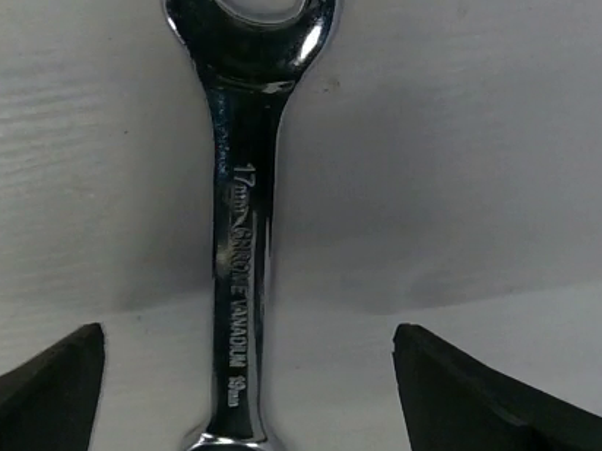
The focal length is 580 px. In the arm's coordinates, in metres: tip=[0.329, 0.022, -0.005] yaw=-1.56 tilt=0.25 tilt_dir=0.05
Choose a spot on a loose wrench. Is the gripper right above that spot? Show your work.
Loose wrench: at (234, 259)
Spot straight below the gripper: (246, 319)
Offset right in the image ≈ -0.002 m
Offset up in the image ≈ 0.020 m
Image right, in the arm's axes = (cos(yaw), sin(yaw)) = (cos(-1.56), sin(-1.56)) = (0.011, -1.000)
Image up, in the arm's axes = (-sin(yaw), cos(yaw)) = (1.000, 0.011)
Move = offset right × image right + offset up × image up = -0.002 × (0.011, -1.000) + 0.020 × (1.000, 0.011) = (0.020, 0.002) m
Goal = tip + move = (0.329, 0.022) + (0.020, 0.002) = (0.349, 0.024) m
Length of the move = √(0.020² + 0.002²) = 0.02010 m
Lined up (within 0.02 m)? 0.02010 ≥ 0.02, so no
